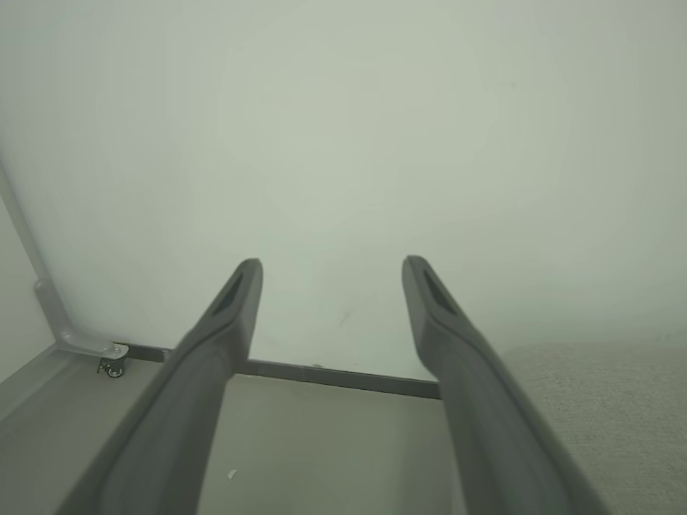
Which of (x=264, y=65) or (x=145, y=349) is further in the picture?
(x=145, y=349)

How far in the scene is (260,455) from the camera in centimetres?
65.1

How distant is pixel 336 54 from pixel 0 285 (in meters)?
0.847

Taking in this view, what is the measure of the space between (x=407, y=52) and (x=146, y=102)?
1.425 feet

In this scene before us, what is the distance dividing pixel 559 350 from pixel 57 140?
35.30 inches

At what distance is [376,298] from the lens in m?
0.669

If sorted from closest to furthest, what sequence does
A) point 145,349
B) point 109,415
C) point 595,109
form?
point 595,109
point 109,415
point 145,349

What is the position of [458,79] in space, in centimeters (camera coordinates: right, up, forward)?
(15.3, 23.9, 47.9)

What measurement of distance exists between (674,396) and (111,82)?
83.9cm

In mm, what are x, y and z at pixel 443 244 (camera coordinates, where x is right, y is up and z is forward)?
(164, 21, 596)

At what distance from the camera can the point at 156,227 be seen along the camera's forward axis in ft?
2.261

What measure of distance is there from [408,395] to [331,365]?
174 millimetres

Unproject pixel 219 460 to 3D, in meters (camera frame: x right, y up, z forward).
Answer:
(-0.231, -0.381, 0.638)

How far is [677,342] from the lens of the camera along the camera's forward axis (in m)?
0.597

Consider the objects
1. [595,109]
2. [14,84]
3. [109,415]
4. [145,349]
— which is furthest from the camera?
[145,349]

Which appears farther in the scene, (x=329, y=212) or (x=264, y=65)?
(x=329, y=212)

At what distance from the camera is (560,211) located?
1.765 ft

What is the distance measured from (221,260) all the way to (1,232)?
50.5cm

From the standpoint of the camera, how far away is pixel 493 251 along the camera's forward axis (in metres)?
0.586

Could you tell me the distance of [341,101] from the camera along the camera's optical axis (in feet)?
1.704

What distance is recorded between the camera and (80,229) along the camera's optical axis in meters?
0.728

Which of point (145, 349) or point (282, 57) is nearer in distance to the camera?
point (282, 57)

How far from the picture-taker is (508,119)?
1.614 feet
